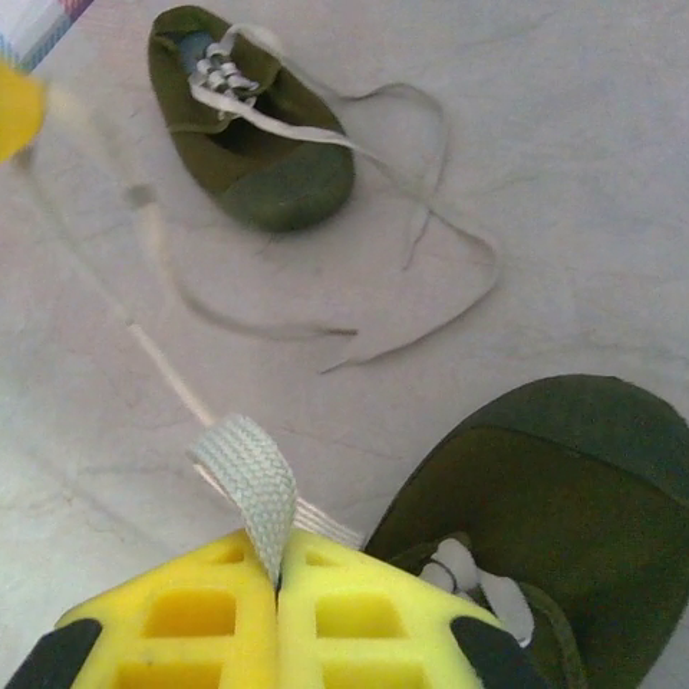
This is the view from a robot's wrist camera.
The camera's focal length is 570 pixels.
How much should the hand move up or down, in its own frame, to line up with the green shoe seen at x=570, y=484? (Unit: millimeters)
down 65 mm
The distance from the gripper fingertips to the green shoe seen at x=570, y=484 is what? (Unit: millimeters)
161 mm
